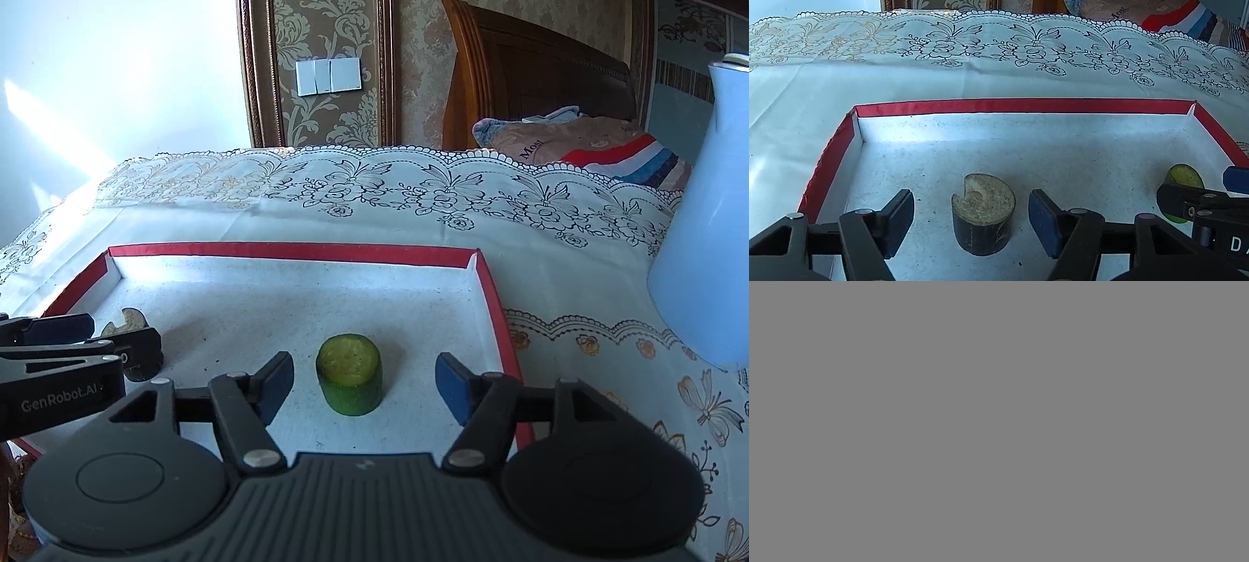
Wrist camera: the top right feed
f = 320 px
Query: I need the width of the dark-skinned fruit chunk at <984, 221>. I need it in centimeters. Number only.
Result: 3.0
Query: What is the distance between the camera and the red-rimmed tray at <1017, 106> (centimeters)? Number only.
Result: 24.2
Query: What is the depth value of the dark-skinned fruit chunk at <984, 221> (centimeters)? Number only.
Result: 15.0
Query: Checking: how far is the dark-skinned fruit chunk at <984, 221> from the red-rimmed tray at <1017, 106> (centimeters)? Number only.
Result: 11.4
